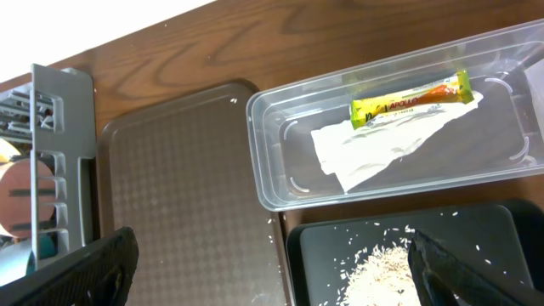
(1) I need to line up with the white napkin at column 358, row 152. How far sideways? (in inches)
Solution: Right by 4.3 inches.
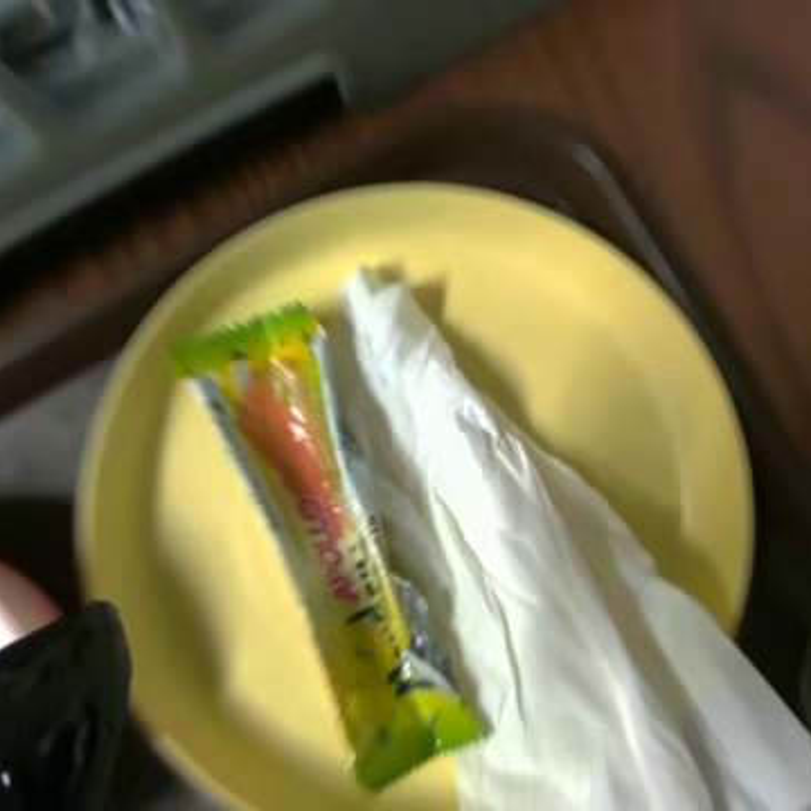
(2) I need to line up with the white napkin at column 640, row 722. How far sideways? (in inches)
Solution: Right by 1.8 inches.
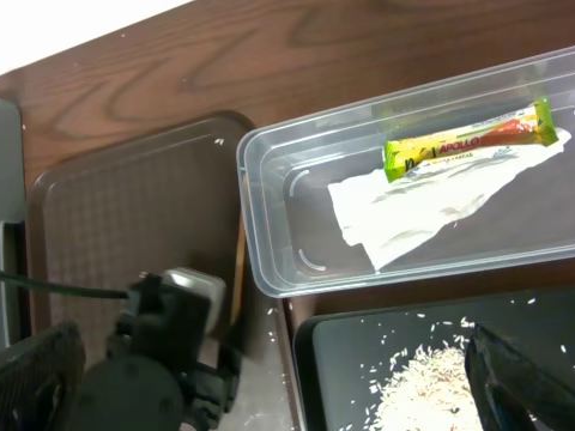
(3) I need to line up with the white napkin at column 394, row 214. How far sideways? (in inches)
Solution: Right by 4.3 inches.
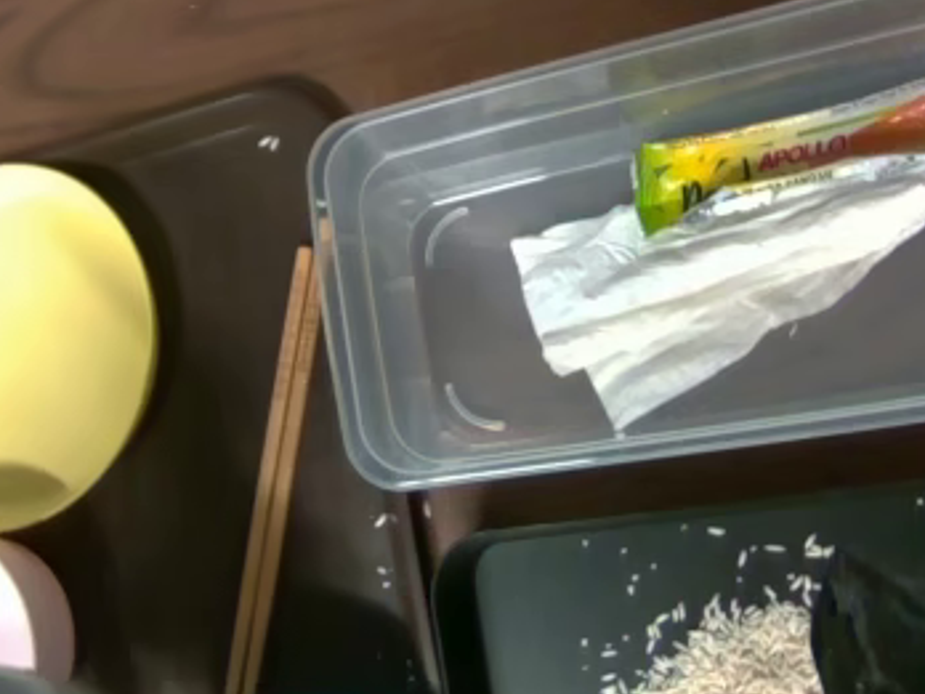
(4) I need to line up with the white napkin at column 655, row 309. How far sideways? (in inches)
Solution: Right by 4.3 inches.
